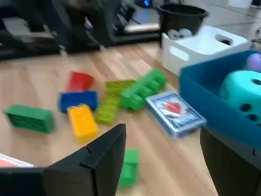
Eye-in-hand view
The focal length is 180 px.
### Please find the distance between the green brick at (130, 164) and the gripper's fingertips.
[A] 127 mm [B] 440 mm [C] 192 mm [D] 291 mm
A

